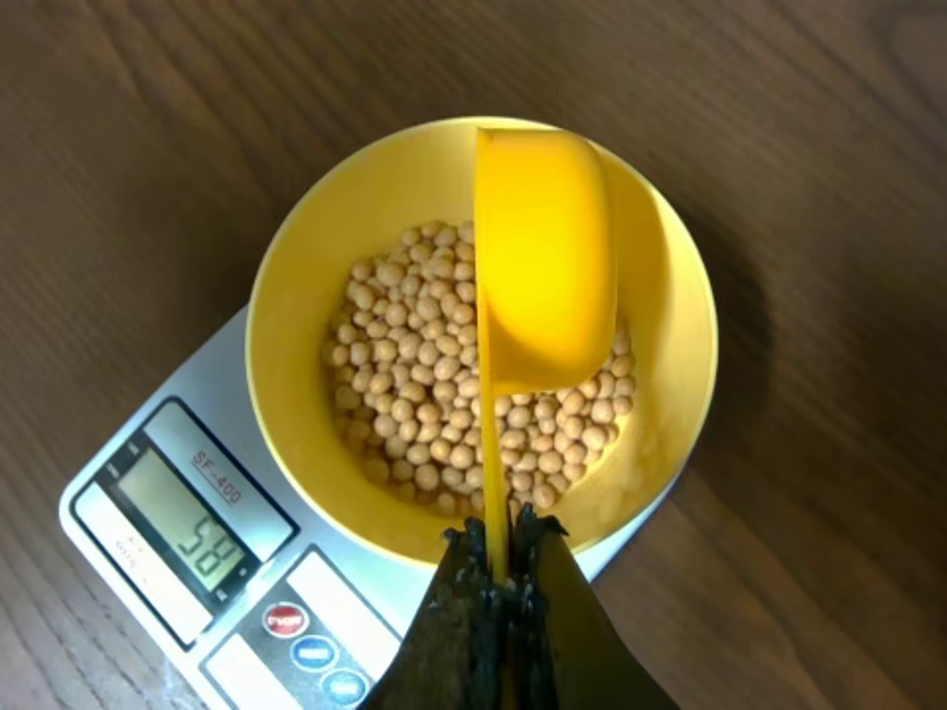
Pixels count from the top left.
Prompt: How much does the display measure along its longest side? Don't use digits.
Response: Five centimetres.

Prompt: Can you measure the display located at (210, 553) to the pale yellow bowl located at (399, 186)? Don't use digits.
Response: Fourteen centimetres.

Prompt: Estimate depth: the scale. Don't use digits.
Response: Twenty-one centimetres.

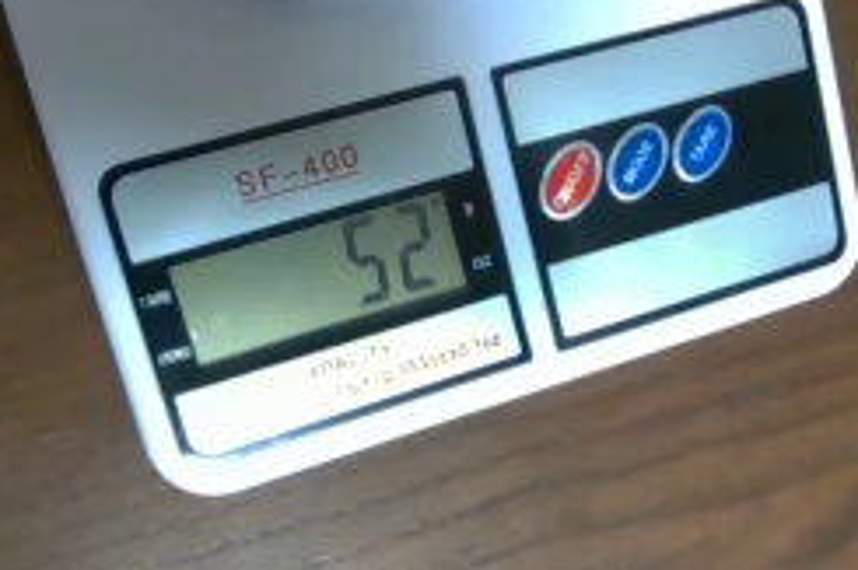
Prompt: Can you measure the scale located at (450, 162) to the display located at (355, 267)? Don't use digits.
Response: Three centimetres.

Prompt: Estimate depth: the scale. Don't use digits.
Response: Twenty-one centimetres.

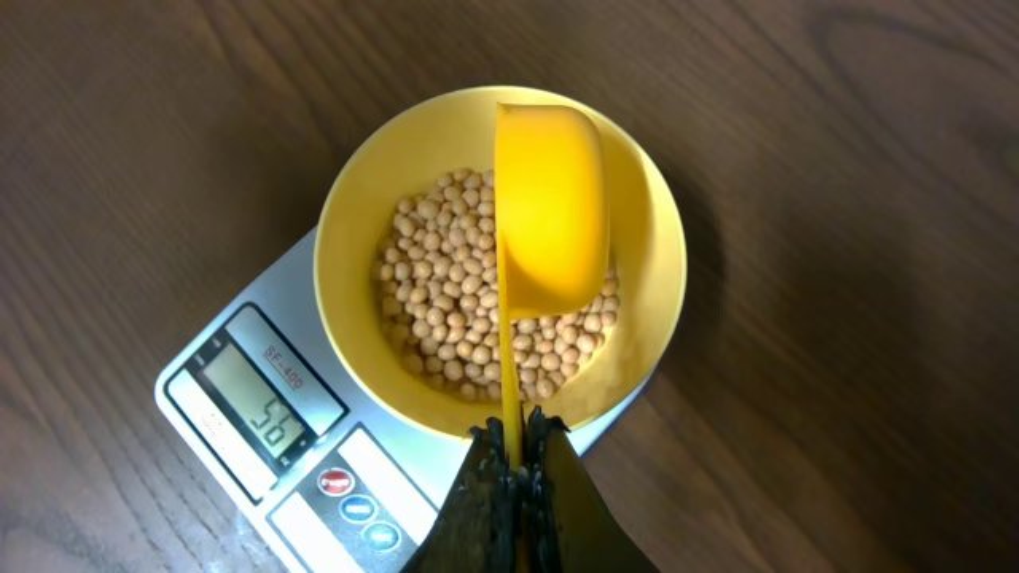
Prompt: Can you measure the pale yellow bowl located at (437, 137) to the display located at (231, 374)? Don't use digits.
Response: Thirteen centimetres.

Prompt: Estimate depth: the pale yellow bowl. Don't use digits.
Response: Nineteen centimetres.

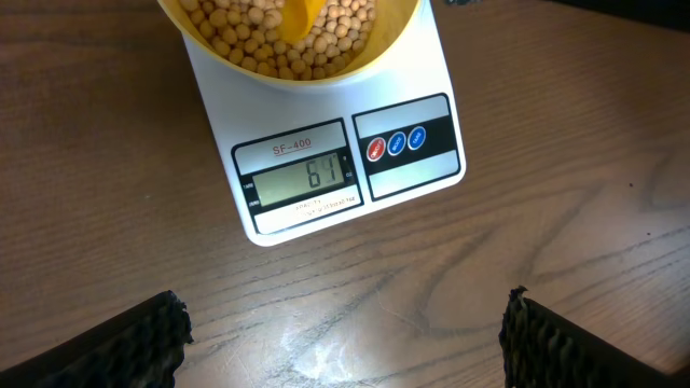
Prompt: Can you measure the scale located at (336, 150) to the display located at (309, 176)? Don't use digits.
Response: Two centimetres.

Prompt: Estimate depth: the display. Don't use digits.
Response: Twenty-one centimetres.

